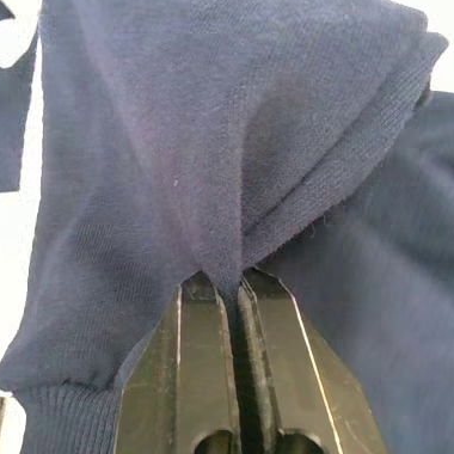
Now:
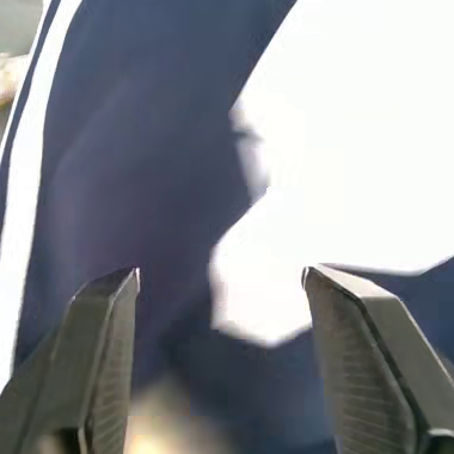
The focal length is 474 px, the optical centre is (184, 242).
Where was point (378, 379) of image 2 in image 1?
on the gripper
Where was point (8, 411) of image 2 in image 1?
on the gripper
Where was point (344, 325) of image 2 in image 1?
on the gripper
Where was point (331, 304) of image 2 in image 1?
on the gripper
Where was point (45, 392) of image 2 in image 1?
on the gripper
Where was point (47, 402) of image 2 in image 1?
on the gripper
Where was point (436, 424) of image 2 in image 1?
on the gripper
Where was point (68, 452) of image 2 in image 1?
on the gripper
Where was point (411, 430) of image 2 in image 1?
on the gripper
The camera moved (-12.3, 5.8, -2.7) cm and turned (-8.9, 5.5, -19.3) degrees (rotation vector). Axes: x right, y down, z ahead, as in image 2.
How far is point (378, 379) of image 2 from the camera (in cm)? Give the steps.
Same point in image 1: it moves with the camera, so can't triangulate
Estimated depth ≈ 7.0 cm
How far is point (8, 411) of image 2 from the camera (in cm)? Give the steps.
Same point in image 1: it moves with the camera, so can't triangulate
Estimated depth ≈ 6.4 cm
